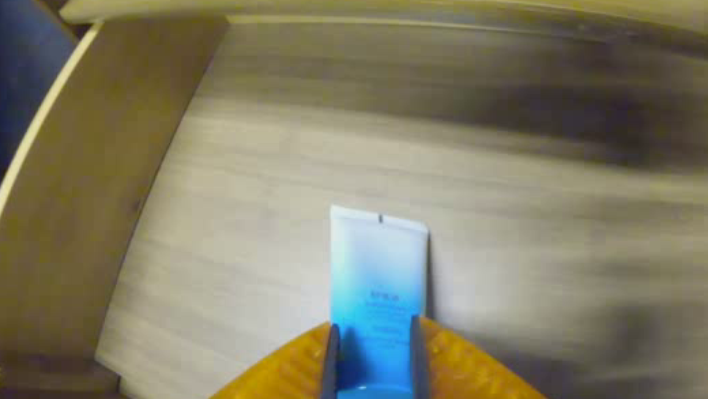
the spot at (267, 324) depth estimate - 0.237 meters.
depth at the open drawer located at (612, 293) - 0.196 meters.
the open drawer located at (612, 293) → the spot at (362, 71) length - 0.208 meters.
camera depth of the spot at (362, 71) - 0.269 meters.
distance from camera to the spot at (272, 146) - 0.272 meters.
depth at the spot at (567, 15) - 0.114 meters.
